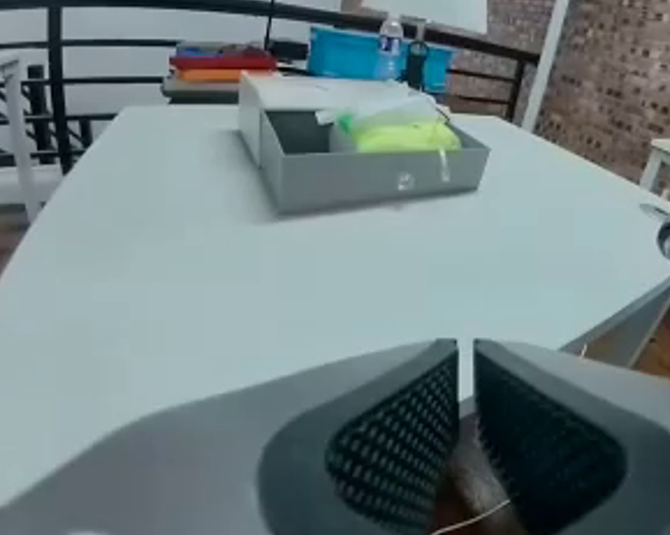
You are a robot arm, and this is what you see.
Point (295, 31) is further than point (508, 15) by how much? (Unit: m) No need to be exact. 1.9 m.
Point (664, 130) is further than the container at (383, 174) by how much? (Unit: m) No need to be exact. 0.9 m.
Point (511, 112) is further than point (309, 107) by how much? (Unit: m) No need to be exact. 1.8 m.
